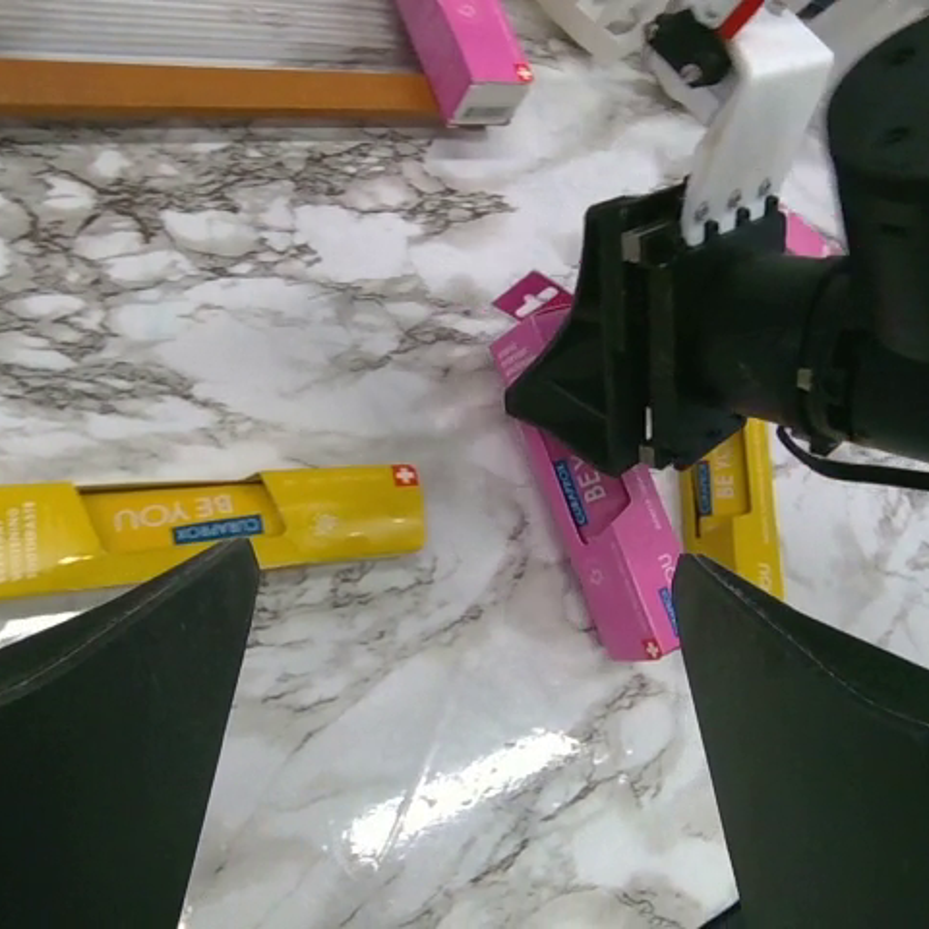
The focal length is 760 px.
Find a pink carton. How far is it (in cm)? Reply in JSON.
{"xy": [467, 43], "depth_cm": 35.7}
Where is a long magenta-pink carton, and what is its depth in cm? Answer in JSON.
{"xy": [616, 533], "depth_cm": 32.5}
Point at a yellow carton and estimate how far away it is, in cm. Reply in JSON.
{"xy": [24, 540], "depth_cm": 24.0}
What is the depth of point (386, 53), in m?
0.405
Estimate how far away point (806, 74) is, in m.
0.229
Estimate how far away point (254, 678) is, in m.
0.294
